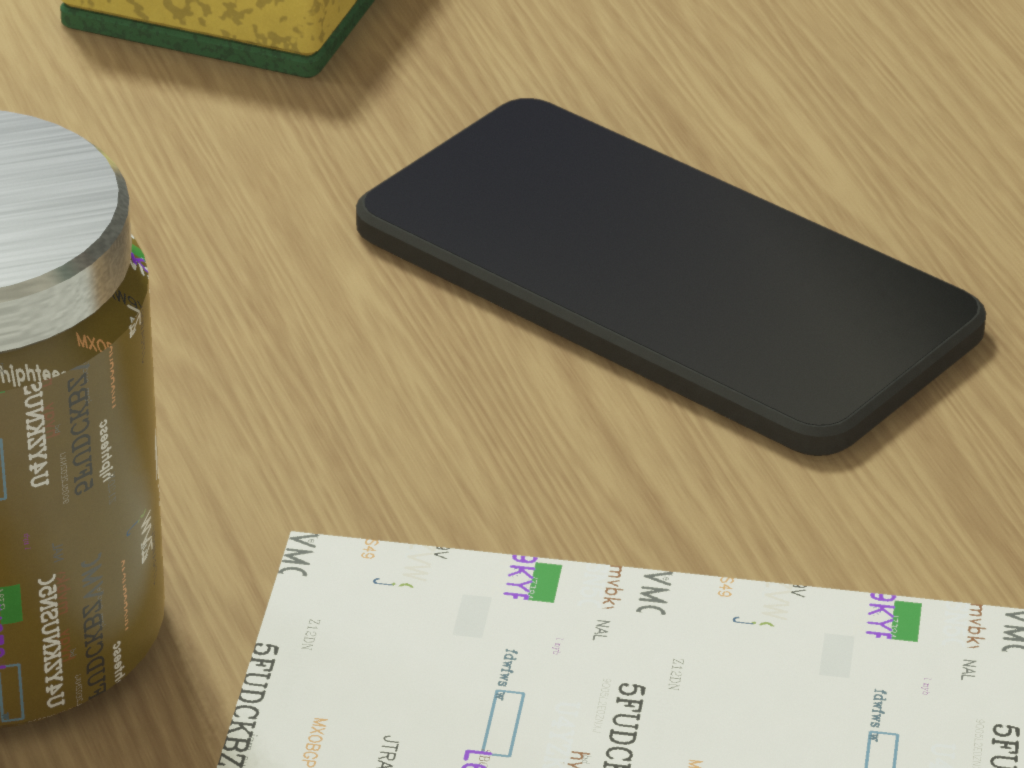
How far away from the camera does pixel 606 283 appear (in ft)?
3.011

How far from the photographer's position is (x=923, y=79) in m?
1.005

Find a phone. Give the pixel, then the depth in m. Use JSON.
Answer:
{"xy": [674, 274], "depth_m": 0.921}

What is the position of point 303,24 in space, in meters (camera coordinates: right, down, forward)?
(-0.052, -0.089, 0.991)

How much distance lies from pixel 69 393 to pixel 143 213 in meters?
0.200

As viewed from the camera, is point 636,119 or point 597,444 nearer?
point 597,444

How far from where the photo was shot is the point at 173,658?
0.823m

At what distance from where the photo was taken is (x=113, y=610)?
79.6 cm

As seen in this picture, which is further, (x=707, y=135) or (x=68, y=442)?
(x=707, y=135)

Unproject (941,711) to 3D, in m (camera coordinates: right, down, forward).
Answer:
(0.087, 0.066, 0.813)

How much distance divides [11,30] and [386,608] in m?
0.249

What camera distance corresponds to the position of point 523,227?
3.069 feet

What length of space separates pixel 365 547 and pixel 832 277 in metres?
0.139

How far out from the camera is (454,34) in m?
1.019

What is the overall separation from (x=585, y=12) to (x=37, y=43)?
0.140m

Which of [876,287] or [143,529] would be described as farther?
[876,287]

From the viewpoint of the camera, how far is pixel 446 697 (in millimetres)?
814

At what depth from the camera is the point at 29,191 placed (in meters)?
0.767
